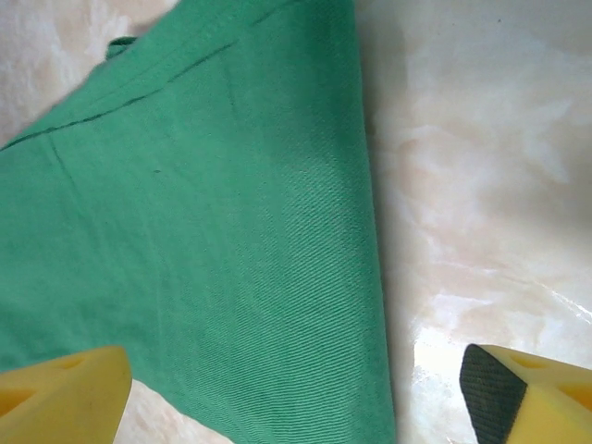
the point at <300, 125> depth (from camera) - 15.1 cm.
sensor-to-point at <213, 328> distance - 22.9 cm.
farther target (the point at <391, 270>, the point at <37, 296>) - The point at <37, 296>.
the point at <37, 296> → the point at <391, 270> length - 40.7 cm.
